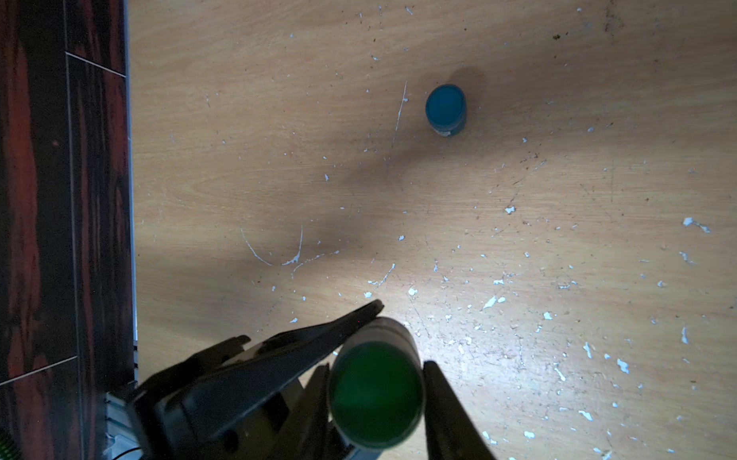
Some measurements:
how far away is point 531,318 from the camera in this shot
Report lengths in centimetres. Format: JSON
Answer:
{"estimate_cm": 23.7}
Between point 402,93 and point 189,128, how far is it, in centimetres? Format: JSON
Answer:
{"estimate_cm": 31.2}
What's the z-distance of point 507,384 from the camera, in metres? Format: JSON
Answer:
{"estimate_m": 0.247}
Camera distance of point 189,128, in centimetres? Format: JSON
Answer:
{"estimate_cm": 38.0}
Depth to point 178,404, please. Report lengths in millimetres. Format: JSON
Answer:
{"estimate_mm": 103}
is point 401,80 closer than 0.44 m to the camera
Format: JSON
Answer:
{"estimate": true}
